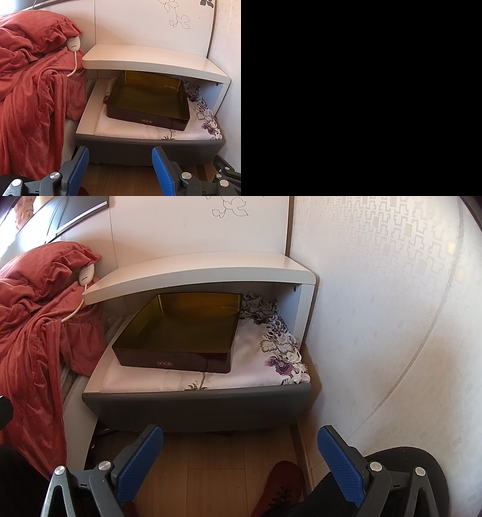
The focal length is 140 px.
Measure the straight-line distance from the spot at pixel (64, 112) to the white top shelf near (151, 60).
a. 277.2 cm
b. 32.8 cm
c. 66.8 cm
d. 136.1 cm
b.
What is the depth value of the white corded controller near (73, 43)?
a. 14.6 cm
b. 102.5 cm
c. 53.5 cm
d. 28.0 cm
c.
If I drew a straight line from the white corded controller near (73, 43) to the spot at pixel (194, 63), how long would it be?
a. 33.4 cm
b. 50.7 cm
b.
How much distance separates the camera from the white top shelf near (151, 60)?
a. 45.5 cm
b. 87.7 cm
a.
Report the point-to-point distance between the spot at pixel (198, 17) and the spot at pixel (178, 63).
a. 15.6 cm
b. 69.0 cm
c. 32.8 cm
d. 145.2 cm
c.
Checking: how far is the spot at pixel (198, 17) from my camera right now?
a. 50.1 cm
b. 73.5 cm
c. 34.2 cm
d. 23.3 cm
a.
